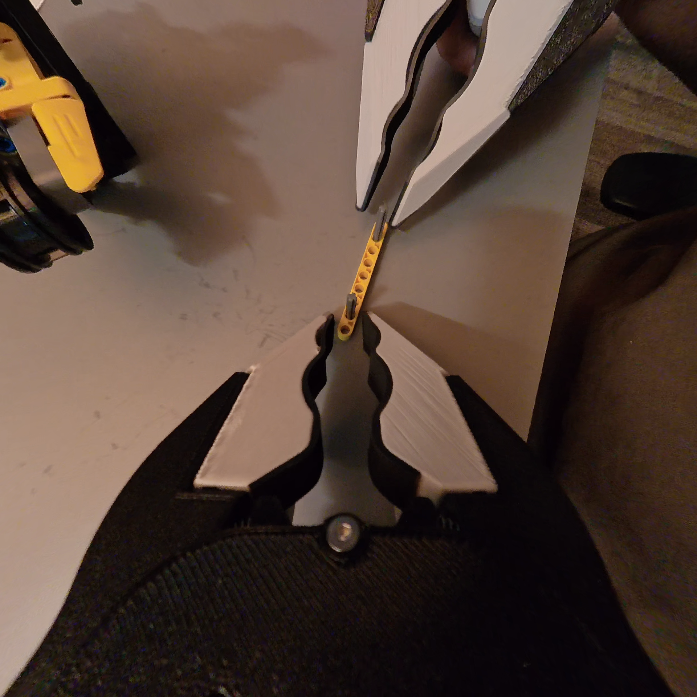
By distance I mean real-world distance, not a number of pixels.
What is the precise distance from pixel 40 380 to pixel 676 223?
0.382 m

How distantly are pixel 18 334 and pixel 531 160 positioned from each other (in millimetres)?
311

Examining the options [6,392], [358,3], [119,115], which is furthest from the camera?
[358,3]

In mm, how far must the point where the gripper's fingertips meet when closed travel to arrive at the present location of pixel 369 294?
22

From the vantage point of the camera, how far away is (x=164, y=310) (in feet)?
0.510

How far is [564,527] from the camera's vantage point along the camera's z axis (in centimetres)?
5.7

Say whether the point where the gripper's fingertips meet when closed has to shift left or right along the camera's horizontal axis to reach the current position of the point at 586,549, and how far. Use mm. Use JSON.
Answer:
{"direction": "right", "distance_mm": 44}

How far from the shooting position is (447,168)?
137mm

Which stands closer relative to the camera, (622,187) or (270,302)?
(270,302)

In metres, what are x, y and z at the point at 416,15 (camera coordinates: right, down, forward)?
(0.027, -0.133, 0.116)

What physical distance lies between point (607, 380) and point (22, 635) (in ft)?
0.900

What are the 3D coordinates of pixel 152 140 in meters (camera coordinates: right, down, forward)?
(-0.121, -0.129, 0.181)

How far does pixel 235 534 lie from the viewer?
0.170 ft

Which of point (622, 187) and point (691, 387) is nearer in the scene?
point (691, 387)

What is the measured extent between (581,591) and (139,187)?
245 millimetres

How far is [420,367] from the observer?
0.325 feet

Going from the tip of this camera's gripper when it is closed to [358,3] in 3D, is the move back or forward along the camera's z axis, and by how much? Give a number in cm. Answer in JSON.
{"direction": "forward", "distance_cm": 6.7}

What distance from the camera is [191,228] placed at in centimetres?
16.8

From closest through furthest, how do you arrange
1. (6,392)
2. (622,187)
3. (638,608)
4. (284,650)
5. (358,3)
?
(284,650)
(638,608)
(6,392)
(358,3)
(622,187)

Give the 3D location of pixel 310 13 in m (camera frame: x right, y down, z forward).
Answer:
(-0.028, -0.246, 0.215)

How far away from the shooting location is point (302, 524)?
0.133m

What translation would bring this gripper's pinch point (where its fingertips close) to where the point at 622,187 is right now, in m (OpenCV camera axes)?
(0.281, -0.151, 0.148)

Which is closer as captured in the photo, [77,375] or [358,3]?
[77,375]

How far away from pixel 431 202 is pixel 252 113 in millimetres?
130

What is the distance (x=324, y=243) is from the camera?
169 millimetres

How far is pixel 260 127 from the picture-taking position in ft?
0.615

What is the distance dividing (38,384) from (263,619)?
0.173 m
